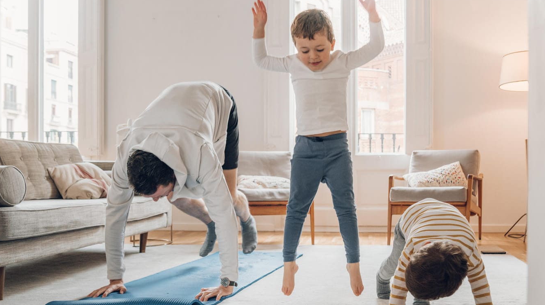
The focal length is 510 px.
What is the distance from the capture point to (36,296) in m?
2.19

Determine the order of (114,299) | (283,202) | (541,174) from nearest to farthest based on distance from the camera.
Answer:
(541,174), (114,299), (283,202)

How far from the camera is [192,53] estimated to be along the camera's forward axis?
5.29 m

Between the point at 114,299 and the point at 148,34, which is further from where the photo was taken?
the point at 148,34

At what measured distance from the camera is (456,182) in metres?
4.12

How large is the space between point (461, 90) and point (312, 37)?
356 cm

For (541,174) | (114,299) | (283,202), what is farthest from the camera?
(283,202)

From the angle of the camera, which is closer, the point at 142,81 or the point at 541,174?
the point at 541,174

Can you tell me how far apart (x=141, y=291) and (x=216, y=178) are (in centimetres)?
65

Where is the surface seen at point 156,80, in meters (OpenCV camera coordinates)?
(-1.21, -0.75, 5.30)

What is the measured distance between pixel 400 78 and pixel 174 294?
12.4 feet

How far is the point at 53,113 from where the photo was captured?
549cm

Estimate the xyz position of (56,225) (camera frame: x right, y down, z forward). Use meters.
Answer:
(-1.02, 0.35, 2.37)

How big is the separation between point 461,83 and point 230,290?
12.6 ft

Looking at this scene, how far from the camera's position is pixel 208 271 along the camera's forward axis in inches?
103

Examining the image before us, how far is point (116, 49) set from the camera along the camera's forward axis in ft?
17.6

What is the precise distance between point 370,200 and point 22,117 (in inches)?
153

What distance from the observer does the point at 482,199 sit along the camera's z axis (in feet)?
16.0

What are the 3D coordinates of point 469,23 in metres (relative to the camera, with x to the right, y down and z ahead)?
(1.93, -1.26, 5.02)

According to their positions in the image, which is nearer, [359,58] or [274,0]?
[359,58]

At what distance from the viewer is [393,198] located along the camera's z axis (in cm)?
390

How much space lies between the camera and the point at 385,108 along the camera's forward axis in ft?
17.0

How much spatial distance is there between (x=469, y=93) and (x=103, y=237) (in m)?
3.75
